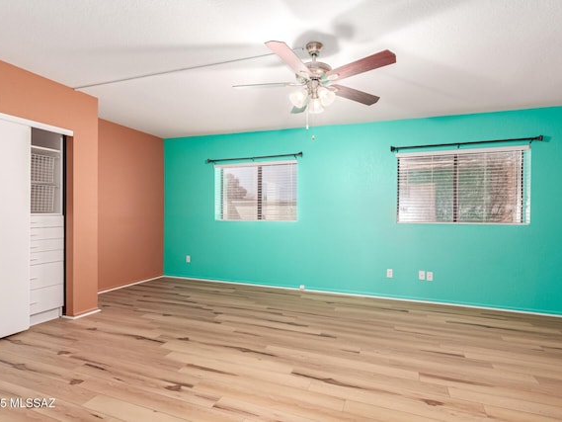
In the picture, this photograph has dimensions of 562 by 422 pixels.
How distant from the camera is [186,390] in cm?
204

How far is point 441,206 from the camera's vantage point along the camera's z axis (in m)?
4.04

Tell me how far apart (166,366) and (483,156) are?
13.8 ft

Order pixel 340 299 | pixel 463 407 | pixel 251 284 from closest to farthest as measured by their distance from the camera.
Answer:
pixel 463 407 < pixel 340 299 < pixel 251 284

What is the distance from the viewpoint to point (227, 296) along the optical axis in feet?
14.0

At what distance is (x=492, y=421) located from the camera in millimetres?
1734

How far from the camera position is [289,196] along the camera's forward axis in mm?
4807

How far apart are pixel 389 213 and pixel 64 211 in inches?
155

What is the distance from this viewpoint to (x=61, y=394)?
200cm

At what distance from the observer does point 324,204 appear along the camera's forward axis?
4.56 meters

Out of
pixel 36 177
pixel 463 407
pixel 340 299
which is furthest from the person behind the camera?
pixel 340 299

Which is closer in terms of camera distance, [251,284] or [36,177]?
[36,177]

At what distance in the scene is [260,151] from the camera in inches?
194

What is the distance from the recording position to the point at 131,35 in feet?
7.37

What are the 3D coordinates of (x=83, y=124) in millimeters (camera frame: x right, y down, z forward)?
(-2171, -955, 3439)

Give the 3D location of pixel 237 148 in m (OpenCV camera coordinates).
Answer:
(-0.71, -1.02, 5.08)

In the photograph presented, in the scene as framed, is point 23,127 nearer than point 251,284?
Yes

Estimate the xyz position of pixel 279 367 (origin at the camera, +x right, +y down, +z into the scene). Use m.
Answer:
(-0.01, 1.19, 2.36)

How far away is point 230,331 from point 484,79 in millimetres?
3419

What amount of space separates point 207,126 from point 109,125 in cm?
139

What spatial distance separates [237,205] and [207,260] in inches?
42.4

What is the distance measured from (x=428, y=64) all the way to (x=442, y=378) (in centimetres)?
247

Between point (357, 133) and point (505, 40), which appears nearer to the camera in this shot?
point (505, 40)
